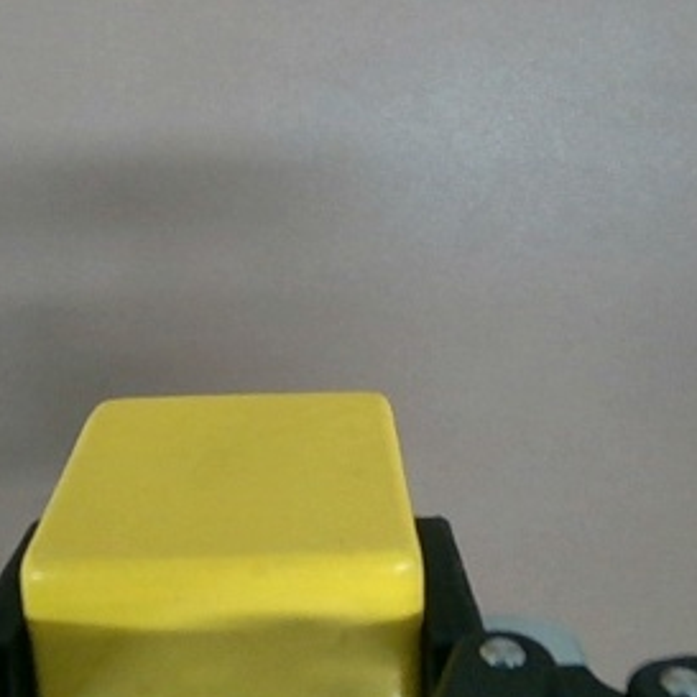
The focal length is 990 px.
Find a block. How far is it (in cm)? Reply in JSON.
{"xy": [225, 522], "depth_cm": 12.7}
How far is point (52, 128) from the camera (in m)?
0.371
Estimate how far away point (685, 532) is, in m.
0.371
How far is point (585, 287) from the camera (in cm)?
36.9
